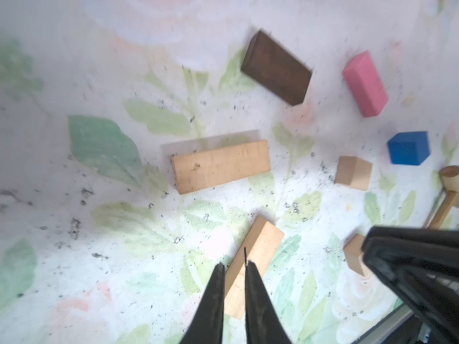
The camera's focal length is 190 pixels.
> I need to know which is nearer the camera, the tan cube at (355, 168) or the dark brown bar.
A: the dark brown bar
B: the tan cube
A: the dark brown bar
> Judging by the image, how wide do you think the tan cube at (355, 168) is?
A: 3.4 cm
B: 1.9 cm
A: 3.4 cm
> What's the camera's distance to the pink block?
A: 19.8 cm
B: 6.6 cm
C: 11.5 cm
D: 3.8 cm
A: 19.8 cm
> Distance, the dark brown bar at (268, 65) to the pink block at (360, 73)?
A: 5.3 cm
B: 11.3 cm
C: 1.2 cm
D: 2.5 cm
B: 11.3 cm
